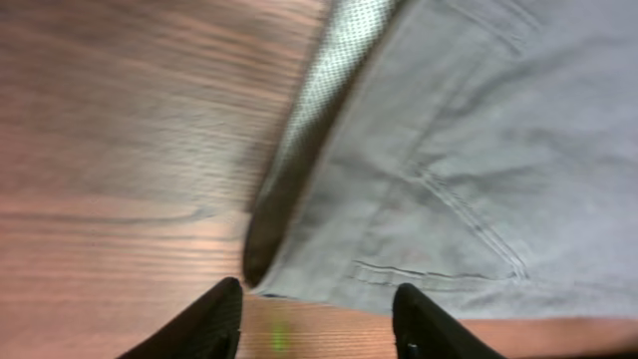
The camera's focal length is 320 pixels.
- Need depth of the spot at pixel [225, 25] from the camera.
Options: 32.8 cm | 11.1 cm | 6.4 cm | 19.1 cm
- 11.1 cm
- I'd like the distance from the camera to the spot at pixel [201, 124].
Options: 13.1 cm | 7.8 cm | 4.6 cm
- 13.1 cm
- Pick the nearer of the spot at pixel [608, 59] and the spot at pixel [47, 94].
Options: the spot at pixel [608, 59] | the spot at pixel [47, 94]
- the spot at pixel [47, 94]
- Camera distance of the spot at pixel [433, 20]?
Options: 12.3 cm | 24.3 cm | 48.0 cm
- 12.3 cm
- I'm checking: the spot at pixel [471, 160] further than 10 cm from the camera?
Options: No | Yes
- Yes
